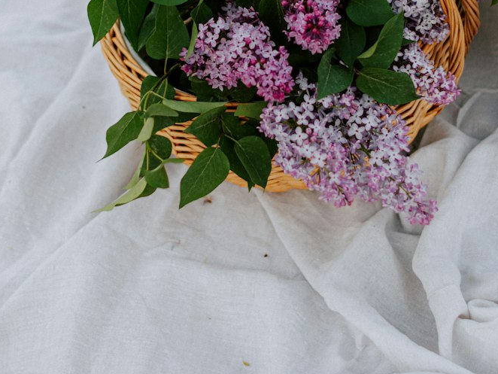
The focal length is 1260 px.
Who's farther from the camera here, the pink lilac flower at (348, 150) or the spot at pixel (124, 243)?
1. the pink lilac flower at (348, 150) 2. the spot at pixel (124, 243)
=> 2
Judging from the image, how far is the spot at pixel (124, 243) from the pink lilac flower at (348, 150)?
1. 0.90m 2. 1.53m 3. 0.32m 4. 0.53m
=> 3
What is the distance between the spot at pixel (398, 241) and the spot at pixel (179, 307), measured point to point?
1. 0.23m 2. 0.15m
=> 1
